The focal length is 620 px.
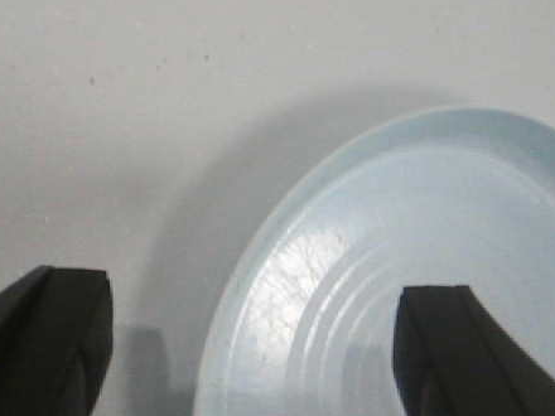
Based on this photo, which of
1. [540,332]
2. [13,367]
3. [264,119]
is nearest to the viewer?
[13,367]

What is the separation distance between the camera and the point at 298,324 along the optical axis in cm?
19.8

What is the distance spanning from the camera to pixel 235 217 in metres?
0.187

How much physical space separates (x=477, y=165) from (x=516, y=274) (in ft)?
0.146

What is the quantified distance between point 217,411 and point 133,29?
0.379 ft

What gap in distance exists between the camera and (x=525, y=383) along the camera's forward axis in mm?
85

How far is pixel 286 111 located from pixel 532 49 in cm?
10.1

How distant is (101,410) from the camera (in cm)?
18.1

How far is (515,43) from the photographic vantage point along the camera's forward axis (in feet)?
0.733

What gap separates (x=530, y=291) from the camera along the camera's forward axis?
236mm

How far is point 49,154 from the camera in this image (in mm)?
169

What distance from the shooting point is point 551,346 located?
24.2 cm

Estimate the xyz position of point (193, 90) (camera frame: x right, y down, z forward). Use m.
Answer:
(-0.025, -0.035, 0.181)

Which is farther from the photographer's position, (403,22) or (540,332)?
(540,332)

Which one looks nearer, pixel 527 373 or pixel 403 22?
pixel 527 373

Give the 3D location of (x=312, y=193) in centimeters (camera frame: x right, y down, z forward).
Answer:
(1.1, -0.5, 19.6)

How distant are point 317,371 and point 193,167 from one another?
7.7 centimetres

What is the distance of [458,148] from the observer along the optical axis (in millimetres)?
217

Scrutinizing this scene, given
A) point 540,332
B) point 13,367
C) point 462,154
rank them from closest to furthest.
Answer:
point 13,367, point 462,154, point 540,332

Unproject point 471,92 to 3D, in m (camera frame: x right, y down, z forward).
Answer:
(0.068, -0.041, 0.218)

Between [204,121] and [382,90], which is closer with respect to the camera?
[204,121]

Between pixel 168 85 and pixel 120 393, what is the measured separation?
0.091 m

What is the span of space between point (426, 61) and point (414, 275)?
73 mm
